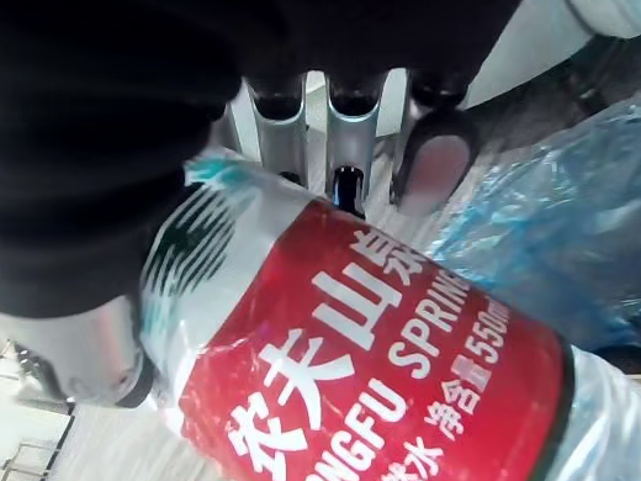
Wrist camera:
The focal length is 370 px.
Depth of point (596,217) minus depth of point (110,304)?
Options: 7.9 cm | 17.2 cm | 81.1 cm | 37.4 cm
17.2 cm
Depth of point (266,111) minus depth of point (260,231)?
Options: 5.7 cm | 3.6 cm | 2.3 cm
3.6 cm
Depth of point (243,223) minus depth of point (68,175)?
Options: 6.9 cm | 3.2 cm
3.2 cm
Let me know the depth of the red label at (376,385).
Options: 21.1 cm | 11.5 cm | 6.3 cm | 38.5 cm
6.3 cm
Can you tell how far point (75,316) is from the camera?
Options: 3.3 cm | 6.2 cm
6.2 cm
